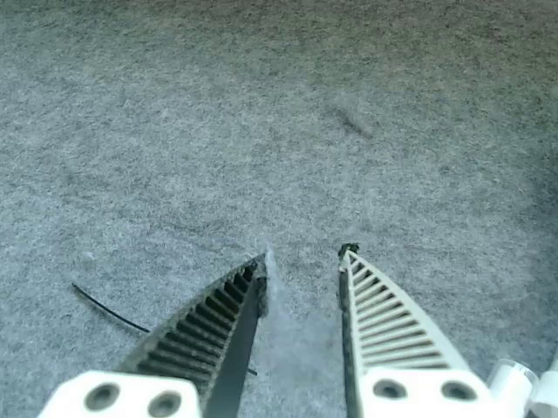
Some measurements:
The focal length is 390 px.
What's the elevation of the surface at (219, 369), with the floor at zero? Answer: Around 10.5 cm.
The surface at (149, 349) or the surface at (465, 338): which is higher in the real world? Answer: The surface at (149, 349).
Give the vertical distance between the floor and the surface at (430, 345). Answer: Around 10.5 cm.
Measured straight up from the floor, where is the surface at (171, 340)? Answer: Around 10.3 cm.
